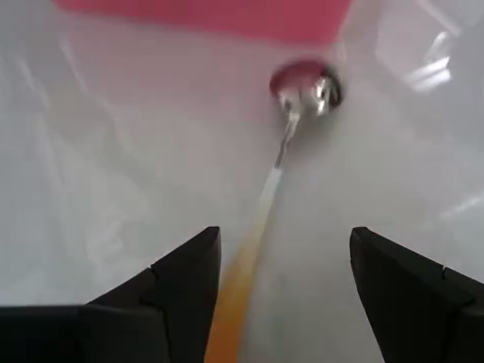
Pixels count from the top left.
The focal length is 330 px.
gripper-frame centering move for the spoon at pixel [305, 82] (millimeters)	13 to the right, 48 up
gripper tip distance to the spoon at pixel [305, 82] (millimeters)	79
